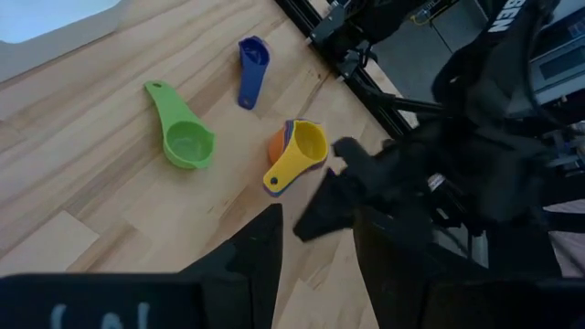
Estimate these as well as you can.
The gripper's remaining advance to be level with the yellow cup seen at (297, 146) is 299 millimetres.
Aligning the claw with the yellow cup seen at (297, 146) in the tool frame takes 7 millimetres to the left and 58 millimetres down.
